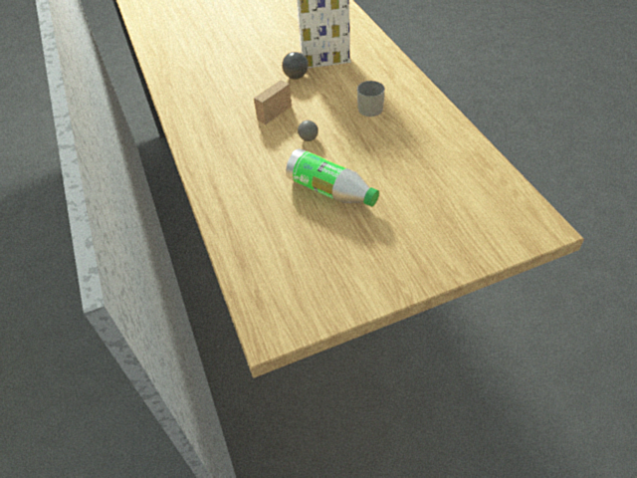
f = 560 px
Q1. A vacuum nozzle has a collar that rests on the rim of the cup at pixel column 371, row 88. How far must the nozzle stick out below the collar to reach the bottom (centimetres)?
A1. 4.2 centimetres

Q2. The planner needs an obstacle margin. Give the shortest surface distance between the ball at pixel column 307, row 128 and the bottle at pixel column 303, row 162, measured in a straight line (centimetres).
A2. 5.8 centimetres

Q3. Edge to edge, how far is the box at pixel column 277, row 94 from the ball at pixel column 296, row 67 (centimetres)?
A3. 6.0 centimetres

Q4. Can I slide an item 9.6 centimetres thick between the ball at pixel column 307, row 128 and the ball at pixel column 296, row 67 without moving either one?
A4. yep

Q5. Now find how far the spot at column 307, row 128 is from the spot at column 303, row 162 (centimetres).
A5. 11.5 centimetres

